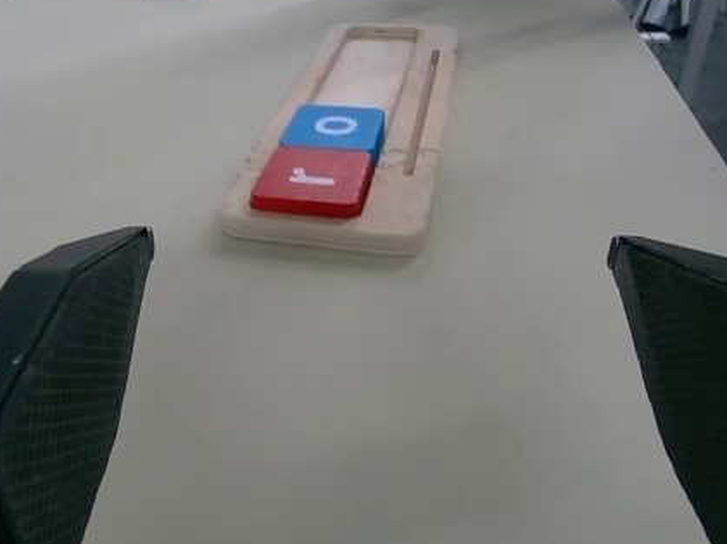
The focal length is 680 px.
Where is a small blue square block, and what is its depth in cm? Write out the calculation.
Position in the image: (320, 126)
Edge pixels: (291, 121), (383, 134)
Size in pixels = √((383 − 291)² + (134 − 121)²) = 93 px
True size ≈ 3.0 cm
Distance from the camera = focal length × true size ÷ size in pixels = 680 × 3.0 ÷ 93 = 21.9 cm
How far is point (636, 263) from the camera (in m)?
0.10
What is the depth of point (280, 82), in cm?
29.4
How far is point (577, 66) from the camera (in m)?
0.30
